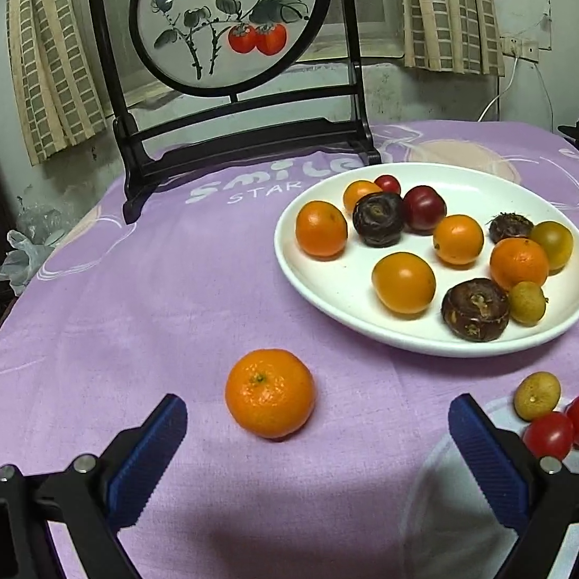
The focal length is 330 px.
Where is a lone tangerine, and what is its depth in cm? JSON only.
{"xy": [270, 394], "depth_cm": 14.3}
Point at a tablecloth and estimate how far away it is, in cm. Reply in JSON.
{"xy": [158, 296], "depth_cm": 25.2}
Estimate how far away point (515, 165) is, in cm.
35.9
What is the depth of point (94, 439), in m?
0.158
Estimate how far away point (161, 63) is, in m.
0.339
